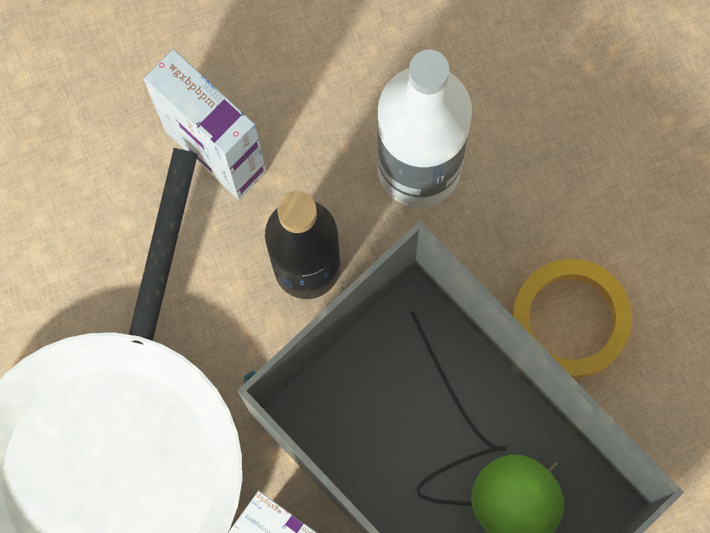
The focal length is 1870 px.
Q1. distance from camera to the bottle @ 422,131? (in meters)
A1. About 1.48m from the camera.

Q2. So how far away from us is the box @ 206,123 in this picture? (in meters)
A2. Somewhere near 1.53m.

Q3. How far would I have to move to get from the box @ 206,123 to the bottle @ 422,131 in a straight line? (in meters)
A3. My estimate is 0.18m.

